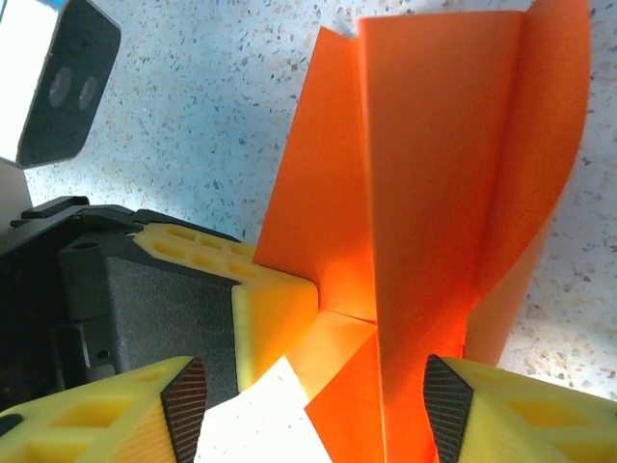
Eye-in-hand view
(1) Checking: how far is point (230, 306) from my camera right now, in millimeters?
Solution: 106
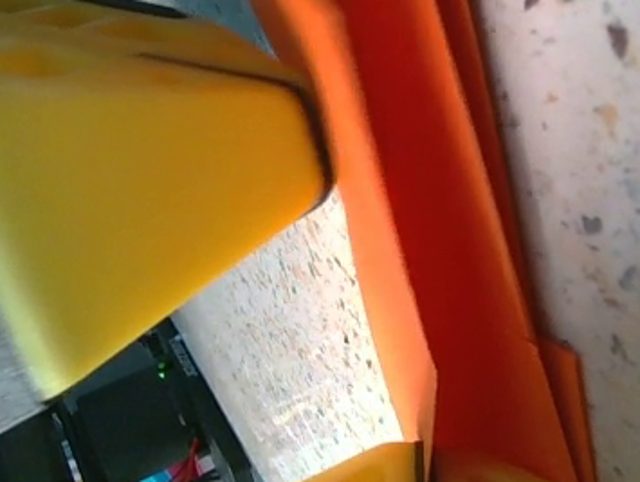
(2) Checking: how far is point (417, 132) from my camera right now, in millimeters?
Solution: 72
